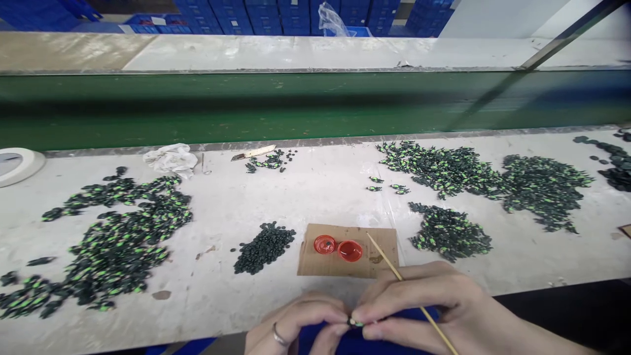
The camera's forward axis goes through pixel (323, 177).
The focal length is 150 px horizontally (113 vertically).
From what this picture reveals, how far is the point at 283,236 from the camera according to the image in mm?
270

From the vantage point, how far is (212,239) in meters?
0.268

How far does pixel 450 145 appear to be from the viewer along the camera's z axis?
1.282ft

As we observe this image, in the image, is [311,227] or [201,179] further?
[201,179]

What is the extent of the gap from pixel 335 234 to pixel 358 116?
425mm

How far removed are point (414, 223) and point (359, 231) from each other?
0.363 ft

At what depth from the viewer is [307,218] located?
0.952ft

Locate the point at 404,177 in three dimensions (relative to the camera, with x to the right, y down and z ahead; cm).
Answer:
(18.1, -0.1, 34.4)

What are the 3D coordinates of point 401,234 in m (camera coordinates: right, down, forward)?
(0.142, 0.140, 0.282)

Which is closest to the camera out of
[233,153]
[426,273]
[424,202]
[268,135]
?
[426,273]

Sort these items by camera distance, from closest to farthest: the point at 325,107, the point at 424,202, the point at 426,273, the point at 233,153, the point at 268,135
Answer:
the point at 426,273, the point at 424,202, the point at 233,153, the point at 268,135, the point at 325,107

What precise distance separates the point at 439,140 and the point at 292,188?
1.335 ft

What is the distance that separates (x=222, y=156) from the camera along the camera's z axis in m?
0.348

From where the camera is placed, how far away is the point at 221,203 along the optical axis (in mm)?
300

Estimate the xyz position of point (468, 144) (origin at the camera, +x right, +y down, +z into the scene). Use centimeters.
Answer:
(37.5, -11.2, 39.7)

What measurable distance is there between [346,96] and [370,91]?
85 millimetres

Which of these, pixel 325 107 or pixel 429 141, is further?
pixel 325 107

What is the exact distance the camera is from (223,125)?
1.342 feet

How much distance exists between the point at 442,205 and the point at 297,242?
0.306 metres

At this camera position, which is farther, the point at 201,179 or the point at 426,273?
the point at 201,179

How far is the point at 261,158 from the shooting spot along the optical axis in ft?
1.138

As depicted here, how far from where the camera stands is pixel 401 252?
268mm

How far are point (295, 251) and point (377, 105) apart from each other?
1.837 feet
